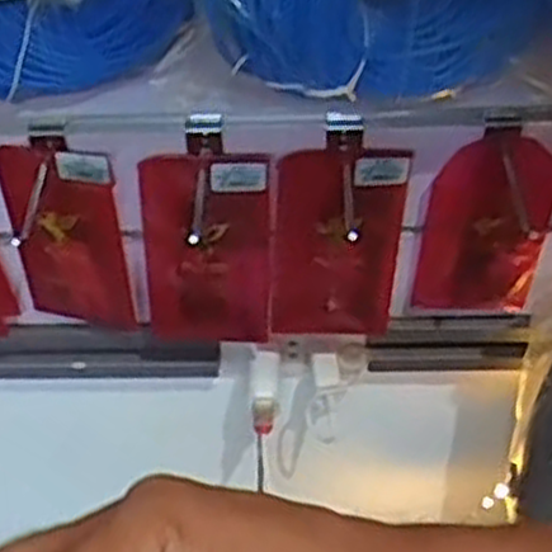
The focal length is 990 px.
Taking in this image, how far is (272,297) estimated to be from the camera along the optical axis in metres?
0.70

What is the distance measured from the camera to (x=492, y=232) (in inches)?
26.81

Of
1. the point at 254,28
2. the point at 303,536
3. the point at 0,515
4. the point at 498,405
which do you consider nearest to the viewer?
the point at 303,536

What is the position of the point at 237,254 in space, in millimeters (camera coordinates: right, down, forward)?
(-26, -15, 673)

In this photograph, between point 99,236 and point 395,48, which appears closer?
point 395,48

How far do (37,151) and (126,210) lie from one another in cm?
7.4

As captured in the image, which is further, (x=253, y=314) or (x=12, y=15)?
(x=253, y=314)

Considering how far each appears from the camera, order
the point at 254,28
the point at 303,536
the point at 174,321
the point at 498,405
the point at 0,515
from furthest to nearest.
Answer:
the point at 0,515 > the point at 498,405 > the point at 174,321 > the point at 254,28 > the point at 303,536

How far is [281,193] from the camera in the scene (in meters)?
0.64

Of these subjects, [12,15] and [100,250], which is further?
[100,250]

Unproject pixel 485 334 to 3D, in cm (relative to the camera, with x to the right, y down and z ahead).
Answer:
(16.4, 4.6, 77.3)

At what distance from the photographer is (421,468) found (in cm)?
95.2

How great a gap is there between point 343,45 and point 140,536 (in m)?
0.30

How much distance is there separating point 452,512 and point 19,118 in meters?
0.60

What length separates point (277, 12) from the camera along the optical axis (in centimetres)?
47.4

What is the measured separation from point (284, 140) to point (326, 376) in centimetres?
24.9

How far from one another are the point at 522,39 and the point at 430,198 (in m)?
0.18

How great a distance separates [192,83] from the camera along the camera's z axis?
527mm

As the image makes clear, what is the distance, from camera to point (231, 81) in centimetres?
52.3

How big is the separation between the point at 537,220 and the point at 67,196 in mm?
335

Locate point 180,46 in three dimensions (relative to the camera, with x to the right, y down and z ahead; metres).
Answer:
(-0.050, -0.120, 0.513)

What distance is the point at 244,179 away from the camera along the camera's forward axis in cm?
63.3

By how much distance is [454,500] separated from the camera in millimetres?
996
